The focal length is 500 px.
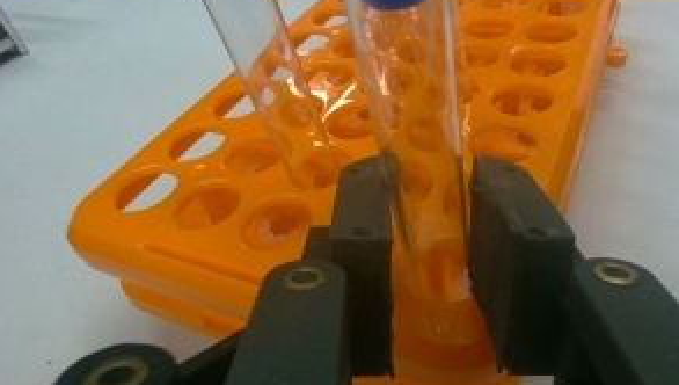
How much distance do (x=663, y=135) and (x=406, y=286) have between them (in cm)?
16.9

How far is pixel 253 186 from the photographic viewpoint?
0.141 m

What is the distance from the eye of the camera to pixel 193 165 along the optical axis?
0.503 ft

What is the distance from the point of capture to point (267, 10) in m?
0.108

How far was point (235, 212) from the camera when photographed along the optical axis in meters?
0.134

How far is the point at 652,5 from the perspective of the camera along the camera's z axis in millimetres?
285

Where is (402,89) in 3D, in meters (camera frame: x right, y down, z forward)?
(0.009, -0.015, 0.073)

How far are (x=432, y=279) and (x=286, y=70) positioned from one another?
0.058 metres

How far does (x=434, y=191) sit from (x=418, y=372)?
0.115 ft

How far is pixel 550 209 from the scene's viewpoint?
8.0cm

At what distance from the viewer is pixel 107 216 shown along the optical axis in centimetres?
14.2

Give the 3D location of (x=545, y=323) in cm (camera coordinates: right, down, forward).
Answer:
(3.3, 2.1, 7.6)

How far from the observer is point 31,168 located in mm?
261

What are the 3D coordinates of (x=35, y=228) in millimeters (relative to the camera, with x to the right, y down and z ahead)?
(-127, 15, 226)

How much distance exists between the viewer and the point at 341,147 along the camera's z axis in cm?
14.5

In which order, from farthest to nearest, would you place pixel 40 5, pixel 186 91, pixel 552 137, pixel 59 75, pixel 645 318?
pixel 40 5, pixel 59 75, pixel 186 91, pixel 552 137, pixel 645 318

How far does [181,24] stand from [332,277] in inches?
13.46

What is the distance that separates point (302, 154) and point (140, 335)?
0.090 m

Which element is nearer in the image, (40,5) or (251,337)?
(251,337)

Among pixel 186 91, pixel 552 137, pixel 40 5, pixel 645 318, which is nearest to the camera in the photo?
pixel 645 318

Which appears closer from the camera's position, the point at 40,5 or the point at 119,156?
the point at 119,156

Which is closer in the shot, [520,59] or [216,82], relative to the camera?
[520,59]
